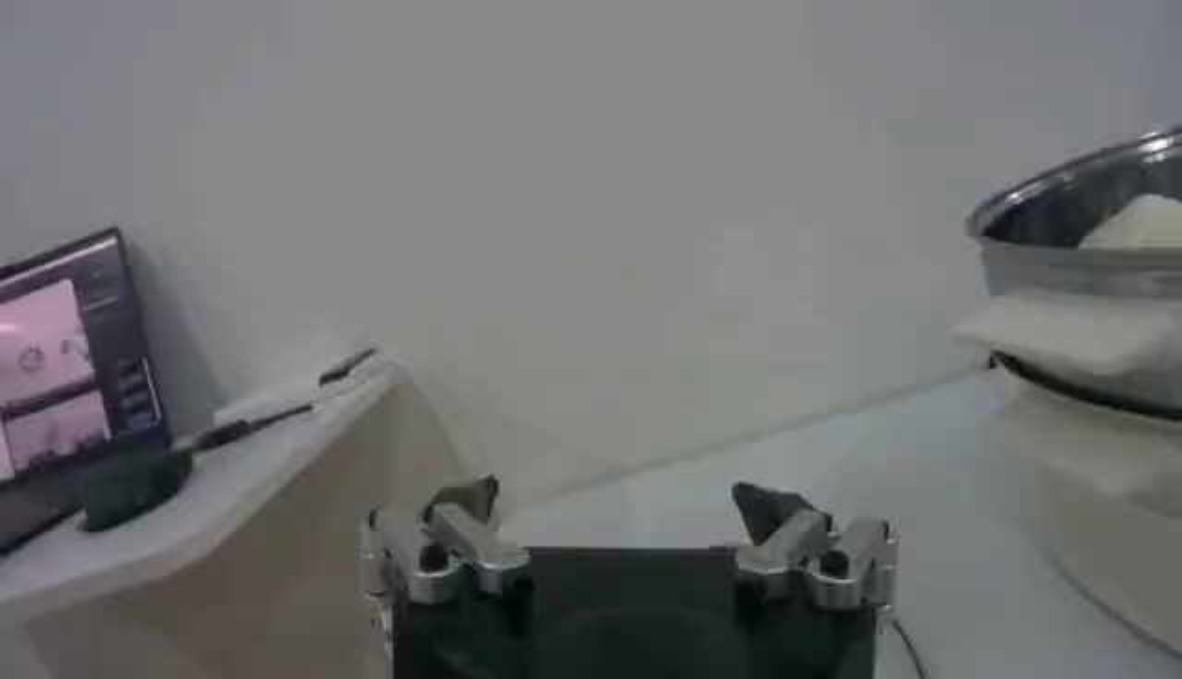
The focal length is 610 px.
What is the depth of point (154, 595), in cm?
80.4
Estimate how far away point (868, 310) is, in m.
0.628
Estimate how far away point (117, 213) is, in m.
0.668
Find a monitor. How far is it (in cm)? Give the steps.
Position in the image: (80, 399)
Opposite edges: (38, 257), (84, 456)
Size in the image = √((84 - 38)² + (456 - 257)²) = 204 px
Actual size ≈ 22.9 cm
Distance from the camera = focal length · actual size / size in the image = 610 · 22.9 / 204 = 68.5 cm
